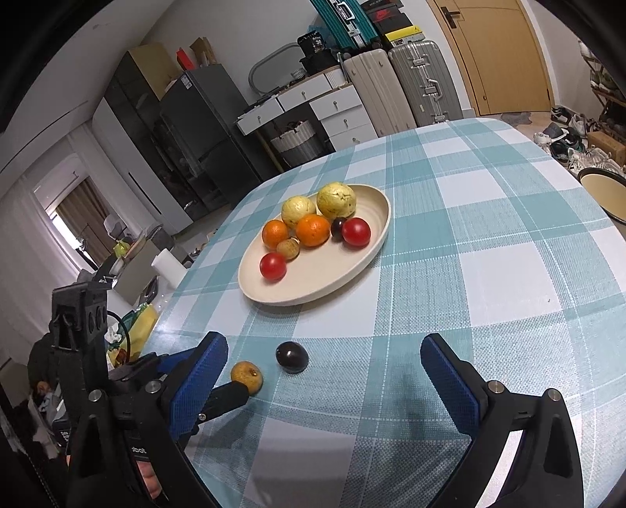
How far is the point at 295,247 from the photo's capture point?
11.03 inches

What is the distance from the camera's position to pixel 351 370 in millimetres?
164

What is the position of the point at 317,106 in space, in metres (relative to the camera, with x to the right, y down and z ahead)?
(-0.050, -1.183, 1.451)

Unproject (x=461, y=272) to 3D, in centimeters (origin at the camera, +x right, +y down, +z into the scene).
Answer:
(11.2, 0.2, 17.4)

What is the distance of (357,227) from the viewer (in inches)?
9.24

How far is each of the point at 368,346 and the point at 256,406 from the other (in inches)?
4.19

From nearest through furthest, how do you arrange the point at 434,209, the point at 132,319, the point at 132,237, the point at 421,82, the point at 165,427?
1. the point at 165,427
2. the point at 434,209
3. the point at 132,319
4. the point at 421,82
5. the point at 132,237

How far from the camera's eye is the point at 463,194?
9.33 inches

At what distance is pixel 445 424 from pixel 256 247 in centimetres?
30.4

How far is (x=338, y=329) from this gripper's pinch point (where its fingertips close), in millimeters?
68

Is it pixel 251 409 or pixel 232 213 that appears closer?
pixel 251 409

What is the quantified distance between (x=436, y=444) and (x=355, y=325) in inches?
4.45

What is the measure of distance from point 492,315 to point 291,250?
21.8 cm

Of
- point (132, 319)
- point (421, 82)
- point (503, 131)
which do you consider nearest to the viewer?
point (503, 131)

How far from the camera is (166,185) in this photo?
2428 mm

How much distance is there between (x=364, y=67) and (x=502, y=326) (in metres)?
1.700

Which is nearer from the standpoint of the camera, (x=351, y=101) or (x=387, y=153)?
(x=387, y=153)

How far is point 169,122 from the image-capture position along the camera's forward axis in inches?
67.98

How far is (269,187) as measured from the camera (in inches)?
23.48

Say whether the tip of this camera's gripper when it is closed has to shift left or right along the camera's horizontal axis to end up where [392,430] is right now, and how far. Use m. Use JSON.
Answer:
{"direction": "right", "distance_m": 0.041}

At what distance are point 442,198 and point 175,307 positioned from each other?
1.541ft

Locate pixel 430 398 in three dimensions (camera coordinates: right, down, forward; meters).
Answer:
(0.066, 0.080, 0.123)

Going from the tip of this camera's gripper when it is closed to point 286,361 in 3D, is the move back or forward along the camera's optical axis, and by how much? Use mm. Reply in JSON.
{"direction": "forward", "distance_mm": 42}

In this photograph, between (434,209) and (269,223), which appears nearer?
(434,209)

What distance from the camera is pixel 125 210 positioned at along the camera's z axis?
7.919 feet

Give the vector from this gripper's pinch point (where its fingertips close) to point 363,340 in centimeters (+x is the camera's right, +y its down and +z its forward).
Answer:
(2.9, 1.7, 4.8)

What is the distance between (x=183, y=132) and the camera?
174.0 cm
